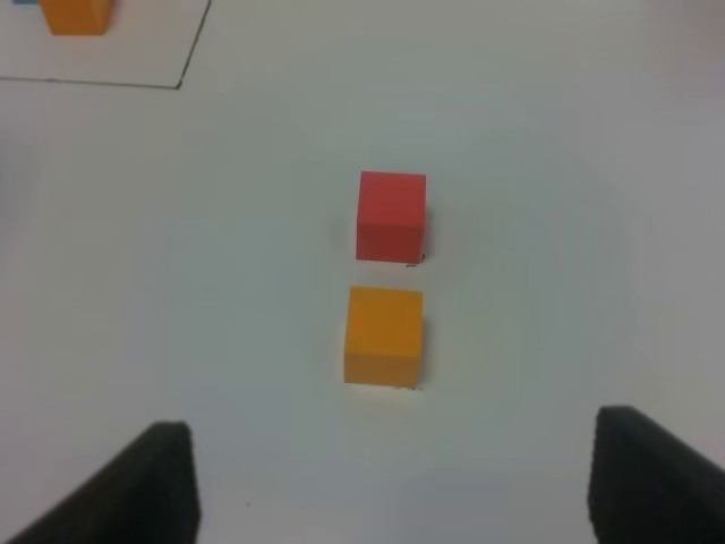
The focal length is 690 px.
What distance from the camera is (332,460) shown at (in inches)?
14.50

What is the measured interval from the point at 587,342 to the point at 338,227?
0.564 ft

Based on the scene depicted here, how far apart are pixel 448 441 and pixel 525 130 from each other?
24.9cm

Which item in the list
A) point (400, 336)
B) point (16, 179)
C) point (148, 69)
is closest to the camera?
point (400, 336)

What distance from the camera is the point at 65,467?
14.27 inches

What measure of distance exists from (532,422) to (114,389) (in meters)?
0.233

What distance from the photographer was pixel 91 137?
0.494 metres

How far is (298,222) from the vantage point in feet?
1.500

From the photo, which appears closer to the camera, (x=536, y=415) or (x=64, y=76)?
(x=536, y=415)

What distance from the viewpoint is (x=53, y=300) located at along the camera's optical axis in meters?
0.418

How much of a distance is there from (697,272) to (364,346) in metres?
0.231

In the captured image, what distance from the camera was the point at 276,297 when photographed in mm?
424

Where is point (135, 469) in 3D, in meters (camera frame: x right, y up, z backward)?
(-0.033, -0.028, -0.100)

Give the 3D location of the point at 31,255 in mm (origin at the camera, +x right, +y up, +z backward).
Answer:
(-209, 11, -436)

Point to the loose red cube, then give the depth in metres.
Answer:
[393, 214], 0.411 metres

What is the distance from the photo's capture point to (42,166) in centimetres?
47.7

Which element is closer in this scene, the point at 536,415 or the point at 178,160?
the point at 536,415

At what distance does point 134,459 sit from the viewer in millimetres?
103
